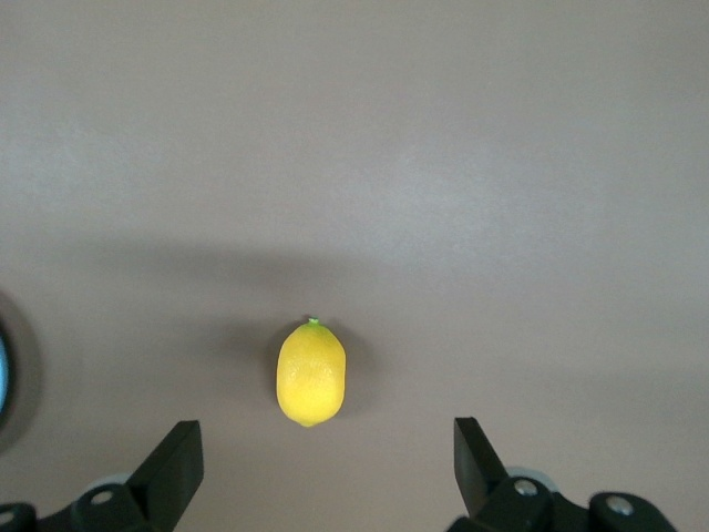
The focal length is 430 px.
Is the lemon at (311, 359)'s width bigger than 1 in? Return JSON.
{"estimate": true}
